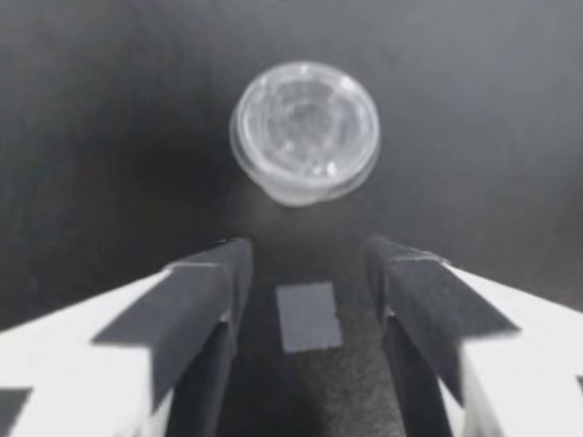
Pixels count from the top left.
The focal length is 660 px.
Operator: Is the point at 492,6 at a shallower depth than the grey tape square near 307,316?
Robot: nope
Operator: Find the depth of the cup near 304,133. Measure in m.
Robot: 0.223m.
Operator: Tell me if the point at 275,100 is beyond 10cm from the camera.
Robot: yep
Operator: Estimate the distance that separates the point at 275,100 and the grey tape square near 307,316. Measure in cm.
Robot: Estimated: 7.4cm.
